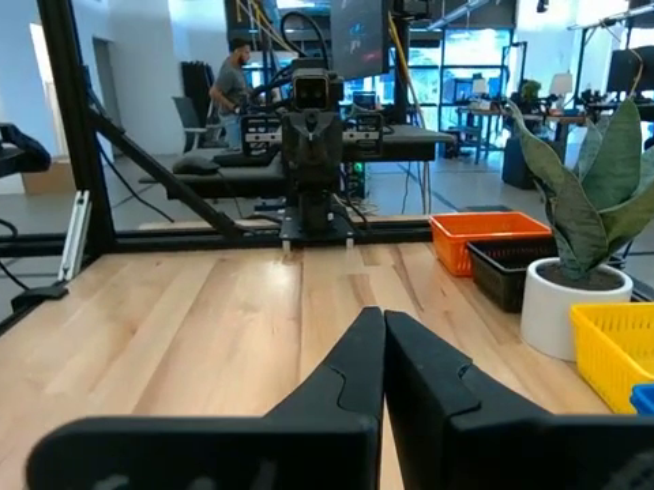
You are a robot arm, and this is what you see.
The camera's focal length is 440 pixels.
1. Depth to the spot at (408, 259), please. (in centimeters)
It's about 68.4 centimeters away.
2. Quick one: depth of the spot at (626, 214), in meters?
Around 0.367 meters.
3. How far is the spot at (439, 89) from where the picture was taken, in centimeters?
Close to 467.2 centimeters.
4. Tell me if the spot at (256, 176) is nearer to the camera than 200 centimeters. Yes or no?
yes
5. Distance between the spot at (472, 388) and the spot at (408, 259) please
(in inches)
About 24.7 inches.
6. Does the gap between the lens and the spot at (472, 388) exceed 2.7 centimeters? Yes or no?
yes
